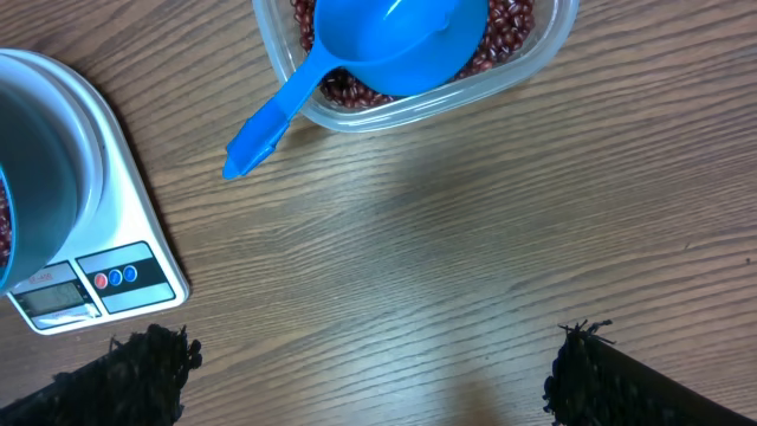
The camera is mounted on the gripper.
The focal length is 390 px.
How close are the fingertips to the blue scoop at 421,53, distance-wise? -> 13.7 cm.
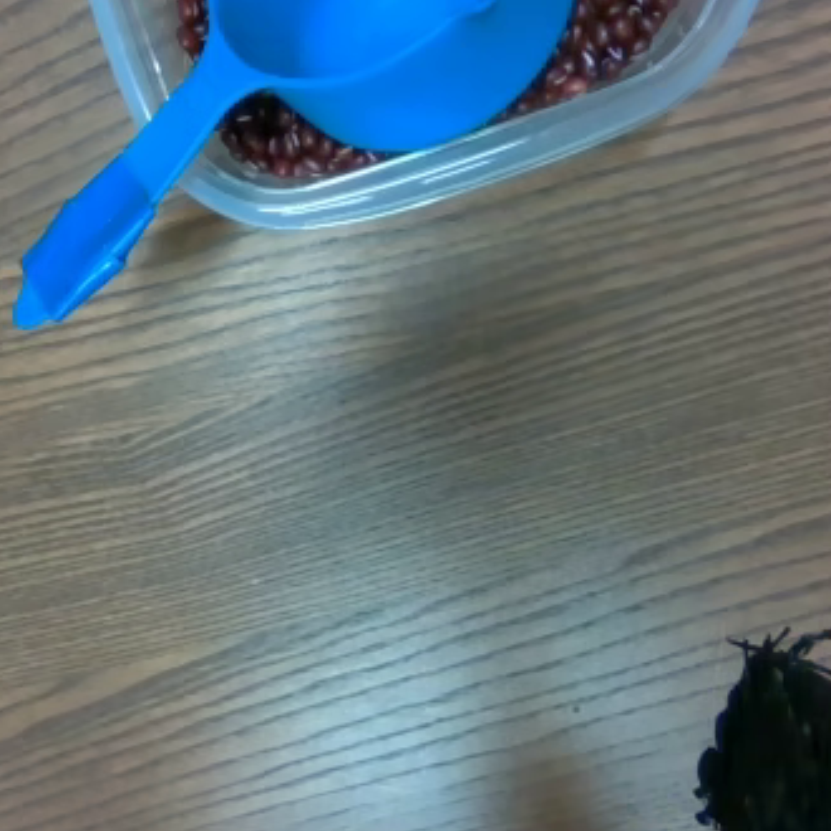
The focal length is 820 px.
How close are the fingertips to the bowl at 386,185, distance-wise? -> 14.5 cm.
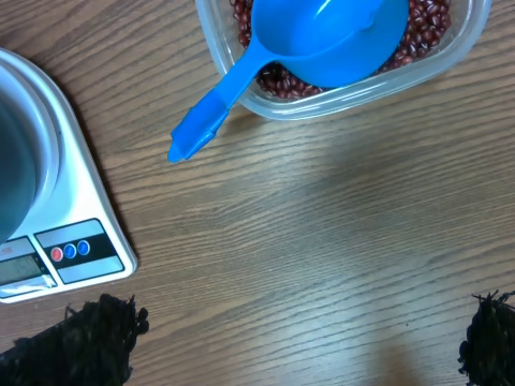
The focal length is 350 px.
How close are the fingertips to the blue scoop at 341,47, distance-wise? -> 13.7 cm.
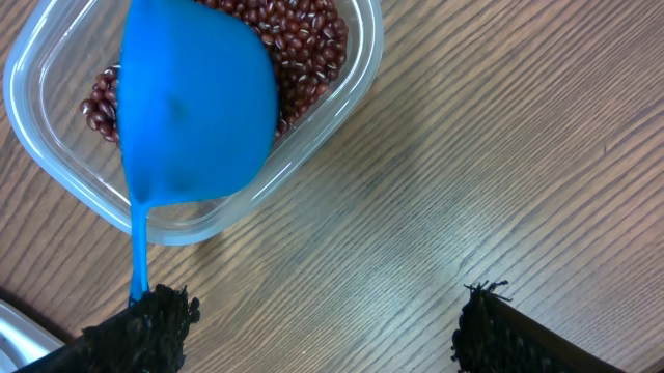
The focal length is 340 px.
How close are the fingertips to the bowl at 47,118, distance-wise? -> 15.3 cm.
